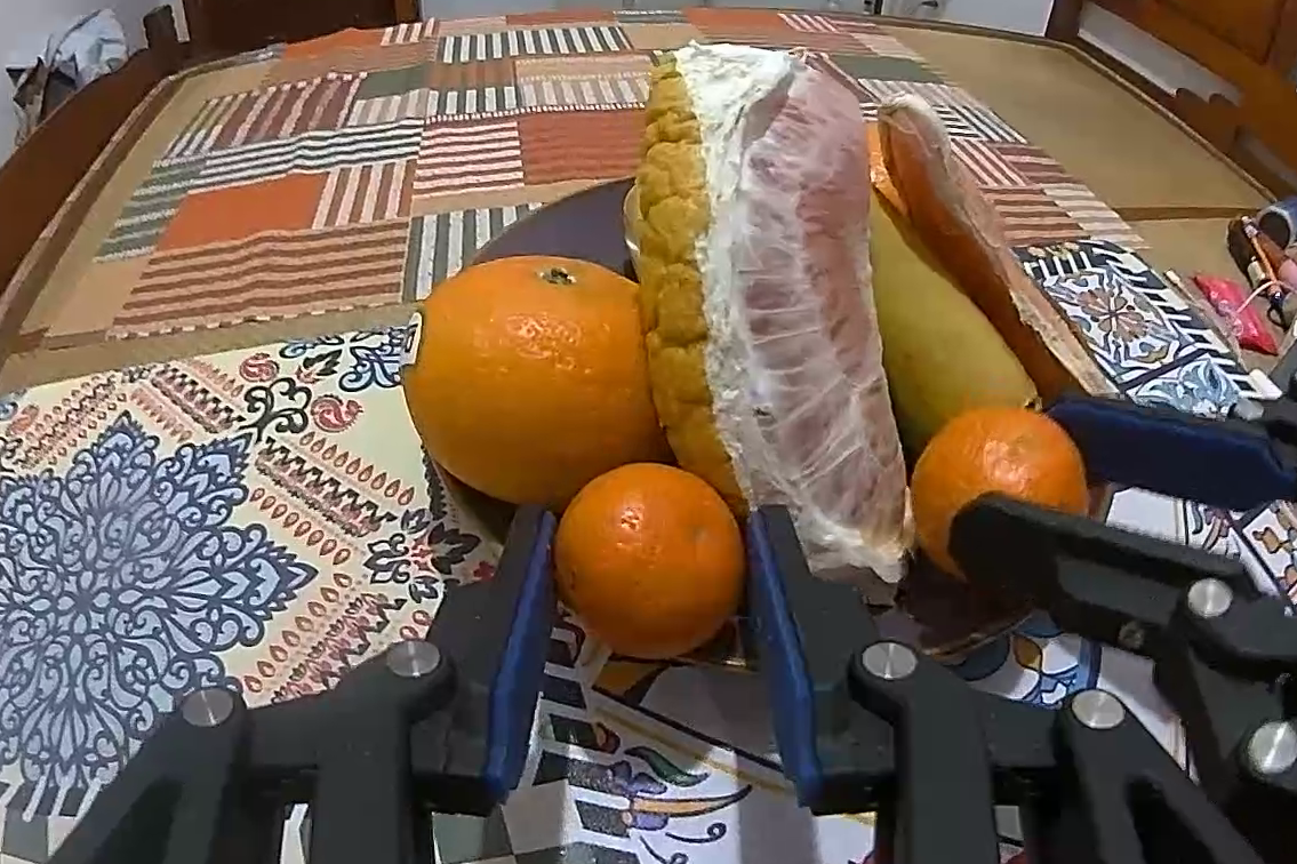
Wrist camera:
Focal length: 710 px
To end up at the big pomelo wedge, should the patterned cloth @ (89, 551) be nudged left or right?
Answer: right
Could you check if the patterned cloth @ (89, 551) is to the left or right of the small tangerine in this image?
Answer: left
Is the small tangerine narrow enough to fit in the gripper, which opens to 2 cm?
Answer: nope
